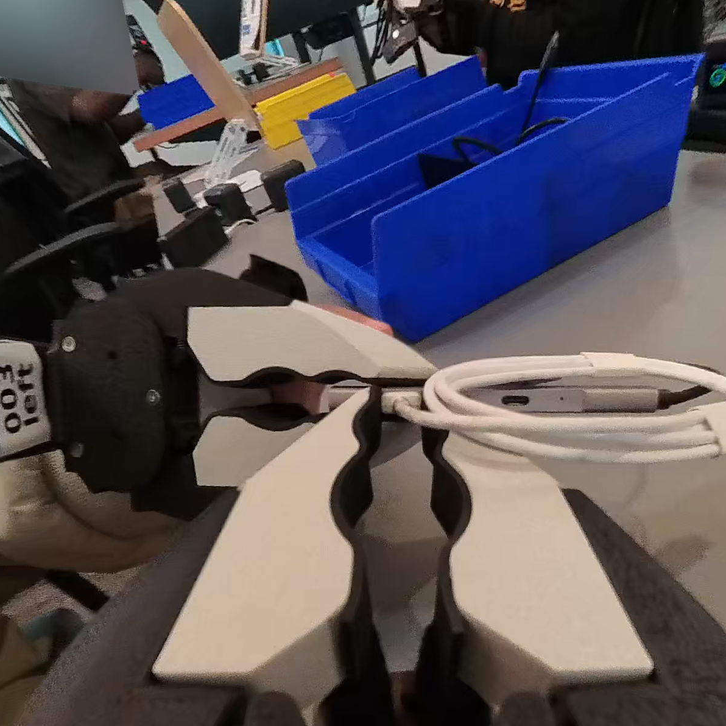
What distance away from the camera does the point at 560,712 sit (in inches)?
2.08

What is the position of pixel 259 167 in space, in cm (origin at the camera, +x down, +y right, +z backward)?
(-49.0, -26.2, -142.3)

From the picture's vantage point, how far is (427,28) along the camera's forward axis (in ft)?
4.036

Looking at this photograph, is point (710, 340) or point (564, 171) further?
point (564, 171)

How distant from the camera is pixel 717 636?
58 mm

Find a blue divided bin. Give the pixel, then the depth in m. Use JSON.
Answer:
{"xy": [487, 238], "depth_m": 0.368}

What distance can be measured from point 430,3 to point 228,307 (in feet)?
4.136

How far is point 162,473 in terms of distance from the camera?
189 mm

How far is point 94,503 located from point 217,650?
25.1 centimetres

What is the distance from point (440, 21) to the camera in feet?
4.038

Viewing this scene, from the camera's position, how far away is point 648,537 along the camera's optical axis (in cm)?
19.0

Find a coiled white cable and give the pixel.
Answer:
[613, 438]

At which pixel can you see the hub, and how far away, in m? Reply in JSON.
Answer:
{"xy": [582, 399], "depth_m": 0.126}

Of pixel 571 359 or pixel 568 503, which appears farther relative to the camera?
pixel 571 359

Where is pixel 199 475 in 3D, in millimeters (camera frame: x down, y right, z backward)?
(43, -60, -183)

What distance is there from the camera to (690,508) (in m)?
0.194

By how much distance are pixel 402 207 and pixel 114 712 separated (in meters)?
0.310

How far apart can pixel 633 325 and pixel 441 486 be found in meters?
0.270

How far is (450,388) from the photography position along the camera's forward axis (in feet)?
0.399
